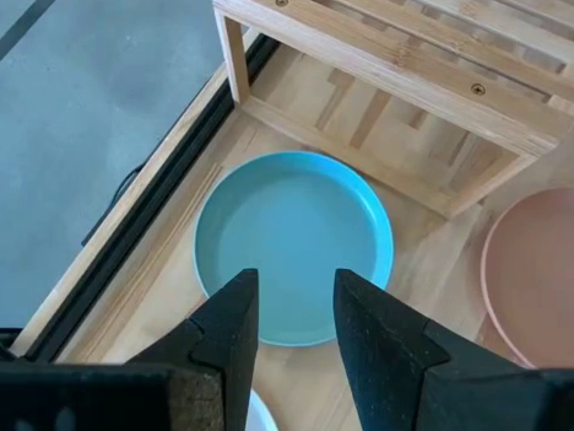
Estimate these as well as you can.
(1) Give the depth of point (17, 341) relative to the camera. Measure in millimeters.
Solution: 352 millimeters
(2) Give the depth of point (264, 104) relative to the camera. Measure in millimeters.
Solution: 435 millimeters
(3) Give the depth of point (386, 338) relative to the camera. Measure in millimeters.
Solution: 73 millimeters
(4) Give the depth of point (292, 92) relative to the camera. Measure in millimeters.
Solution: 445 millimeters
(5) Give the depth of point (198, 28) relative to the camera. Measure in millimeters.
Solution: 1532 millimeters
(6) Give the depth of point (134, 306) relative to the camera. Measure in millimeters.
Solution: 374 millimeters
